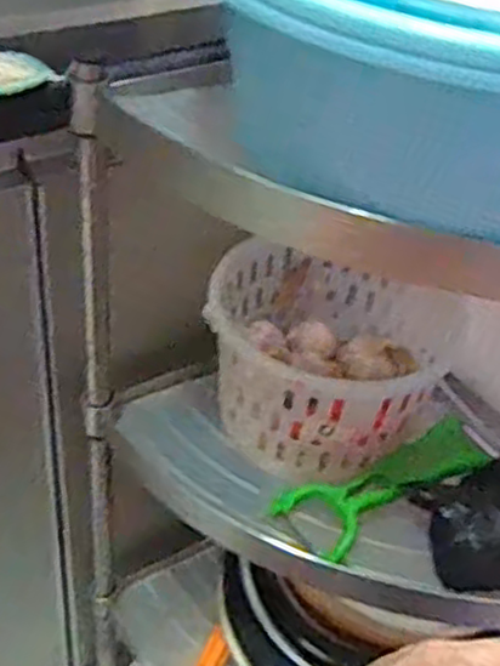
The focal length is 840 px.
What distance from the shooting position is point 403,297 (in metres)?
0.672

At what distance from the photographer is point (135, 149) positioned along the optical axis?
50.4cm

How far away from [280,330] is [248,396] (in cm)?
11.1

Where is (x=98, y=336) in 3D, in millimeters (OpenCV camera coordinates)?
(-105, 2, 579)

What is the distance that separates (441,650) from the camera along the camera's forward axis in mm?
379

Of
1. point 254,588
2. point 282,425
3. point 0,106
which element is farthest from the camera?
point 254,588

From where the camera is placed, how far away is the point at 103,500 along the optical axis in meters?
0.699

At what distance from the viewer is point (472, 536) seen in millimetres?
527

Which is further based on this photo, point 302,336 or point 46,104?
point 302,336

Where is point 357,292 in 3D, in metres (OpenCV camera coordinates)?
(0.085, -0.032, 0.680)

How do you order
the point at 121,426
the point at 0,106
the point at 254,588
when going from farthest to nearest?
the point at 254,588 → the point at 121,426 → the point at 0,106

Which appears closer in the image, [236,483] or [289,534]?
[289,534]

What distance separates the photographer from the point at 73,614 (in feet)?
2.800

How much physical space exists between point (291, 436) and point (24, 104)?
0.274m

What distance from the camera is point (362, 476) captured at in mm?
594

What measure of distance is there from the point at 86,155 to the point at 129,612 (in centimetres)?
49.8

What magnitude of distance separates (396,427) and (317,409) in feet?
0.216

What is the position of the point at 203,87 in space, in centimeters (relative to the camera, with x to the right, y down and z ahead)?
(-2.8, -14.7, 50.0)

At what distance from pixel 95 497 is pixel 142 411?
104mm

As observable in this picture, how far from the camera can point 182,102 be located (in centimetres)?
49.1

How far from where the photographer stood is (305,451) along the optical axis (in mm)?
585

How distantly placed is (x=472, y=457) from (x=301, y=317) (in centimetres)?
17.2
